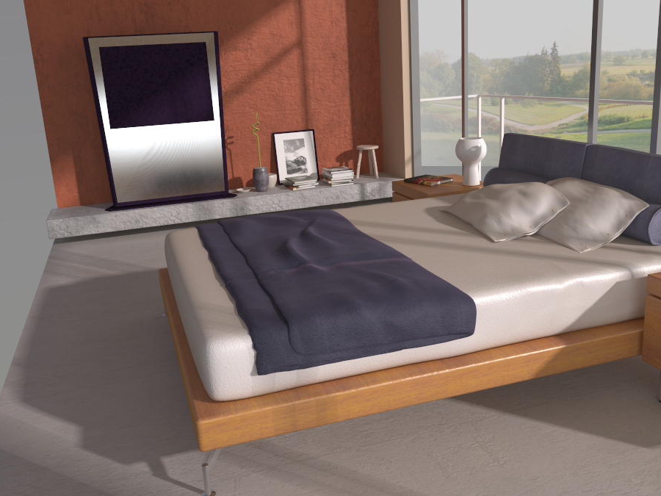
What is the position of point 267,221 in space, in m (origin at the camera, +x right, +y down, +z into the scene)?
(-0.38, -0.16, 3.90)

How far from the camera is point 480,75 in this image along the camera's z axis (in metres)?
22.5

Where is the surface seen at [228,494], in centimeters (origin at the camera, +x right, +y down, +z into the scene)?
(-37, 89, 237)

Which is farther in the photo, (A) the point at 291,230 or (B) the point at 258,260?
(A) the point at 291,230

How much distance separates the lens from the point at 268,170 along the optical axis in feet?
22.9

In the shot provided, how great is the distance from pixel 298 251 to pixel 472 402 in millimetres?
1052

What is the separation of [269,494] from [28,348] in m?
2.09

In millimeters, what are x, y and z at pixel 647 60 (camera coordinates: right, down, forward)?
(9984, -5903, 20564)

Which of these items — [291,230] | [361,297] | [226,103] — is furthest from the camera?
[226,103]

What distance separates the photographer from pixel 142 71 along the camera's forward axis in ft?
19.6

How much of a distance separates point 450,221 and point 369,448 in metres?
1.58

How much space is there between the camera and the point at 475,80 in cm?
2260

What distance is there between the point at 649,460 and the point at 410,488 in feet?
2.95

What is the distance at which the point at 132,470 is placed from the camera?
254cm

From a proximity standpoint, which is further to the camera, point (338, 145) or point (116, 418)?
point (338, 145)

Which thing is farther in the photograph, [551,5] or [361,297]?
[551,5]

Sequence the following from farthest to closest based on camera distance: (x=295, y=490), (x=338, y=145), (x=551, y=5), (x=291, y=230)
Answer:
(x=551, y=5) > (x=338, y=145) > (x=291, y=230) > (x=295, y=490)

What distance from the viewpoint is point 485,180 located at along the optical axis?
4340 millimetres

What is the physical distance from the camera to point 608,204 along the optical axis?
3187 millimetres

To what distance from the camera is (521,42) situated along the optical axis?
2172 cm

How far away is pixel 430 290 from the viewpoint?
8.55 feet

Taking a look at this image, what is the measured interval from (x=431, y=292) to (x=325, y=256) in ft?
2.19

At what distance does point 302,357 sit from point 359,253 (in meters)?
0.89
